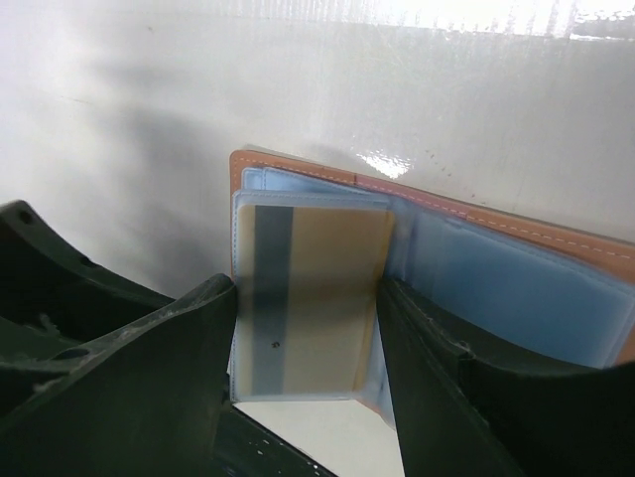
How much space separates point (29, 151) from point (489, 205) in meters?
0.30

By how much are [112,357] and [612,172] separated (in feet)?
0.42

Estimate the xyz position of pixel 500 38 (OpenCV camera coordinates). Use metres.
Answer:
(0.051, -0.056, 0.107)

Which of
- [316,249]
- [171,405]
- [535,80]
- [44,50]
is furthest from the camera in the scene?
[44,50]

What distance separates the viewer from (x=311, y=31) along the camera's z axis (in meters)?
0.13

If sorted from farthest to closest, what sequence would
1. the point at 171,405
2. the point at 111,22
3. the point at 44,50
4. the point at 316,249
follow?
the point at 44,50 > the point at 111,22 > the point at 316,249 > the point at 171,405

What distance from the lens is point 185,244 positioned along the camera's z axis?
0.21m

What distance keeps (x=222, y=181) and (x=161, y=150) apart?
0.137 ft

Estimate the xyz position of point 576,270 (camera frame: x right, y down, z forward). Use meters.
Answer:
(0.074, 0.008, 0.111)

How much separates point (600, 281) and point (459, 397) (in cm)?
6.9

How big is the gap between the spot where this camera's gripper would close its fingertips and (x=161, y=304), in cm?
8.1

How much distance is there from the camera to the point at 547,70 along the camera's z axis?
0.10 meters

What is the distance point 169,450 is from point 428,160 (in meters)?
0.11

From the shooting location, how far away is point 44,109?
0.24m

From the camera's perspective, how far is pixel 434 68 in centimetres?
11.8

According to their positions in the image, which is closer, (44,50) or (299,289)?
(299,289)

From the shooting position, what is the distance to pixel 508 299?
0.12m

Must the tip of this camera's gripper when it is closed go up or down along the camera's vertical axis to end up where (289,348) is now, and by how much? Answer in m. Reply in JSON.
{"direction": "down", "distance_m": 0.022}

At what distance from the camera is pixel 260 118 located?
0.16 meters

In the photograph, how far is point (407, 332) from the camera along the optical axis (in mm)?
106

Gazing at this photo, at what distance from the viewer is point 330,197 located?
0.13m

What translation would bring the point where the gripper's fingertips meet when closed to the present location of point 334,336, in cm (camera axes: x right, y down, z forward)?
(0.9, 1.8, 0.1)

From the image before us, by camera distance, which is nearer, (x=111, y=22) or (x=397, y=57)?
(x=397, y=57)

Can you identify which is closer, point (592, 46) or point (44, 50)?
point (592, 46)

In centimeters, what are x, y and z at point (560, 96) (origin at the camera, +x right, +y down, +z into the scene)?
(6.6, -3.9, 10.5)

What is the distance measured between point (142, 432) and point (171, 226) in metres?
0.16

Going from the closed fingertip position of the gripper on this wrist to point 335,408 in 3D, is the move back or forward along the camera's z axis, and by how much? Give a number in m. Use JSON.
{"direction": "forward", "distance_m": 0.046}
